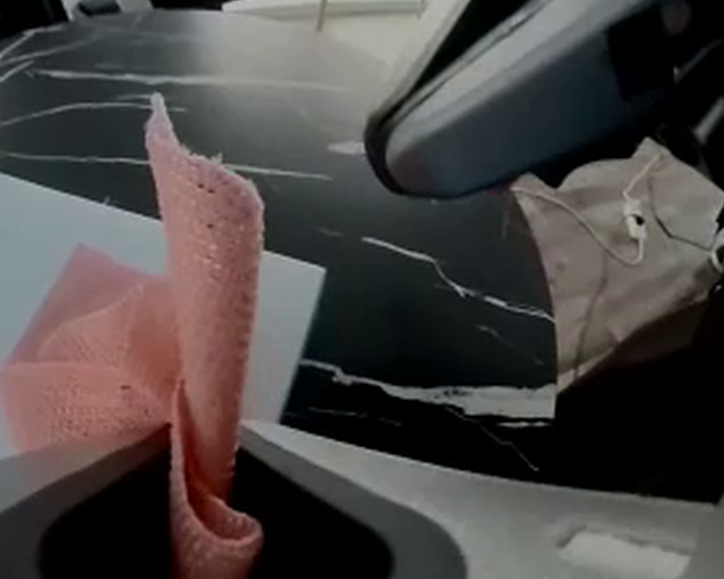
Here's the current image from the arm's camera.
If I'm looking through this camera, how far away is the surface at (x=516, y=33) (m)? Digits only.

0.091

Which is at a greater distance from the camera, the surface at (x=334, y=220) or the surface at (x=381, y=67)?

surface at (x=381, y=67)

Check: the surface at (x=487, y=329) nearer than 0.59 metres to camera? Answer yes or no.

Yes

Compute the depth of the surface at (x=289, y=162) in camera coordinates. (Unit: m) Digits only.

0.305

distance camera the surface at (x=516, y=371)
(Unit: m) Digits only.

0.249

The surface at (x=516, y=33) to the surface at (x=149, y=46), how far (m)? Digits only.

0.479

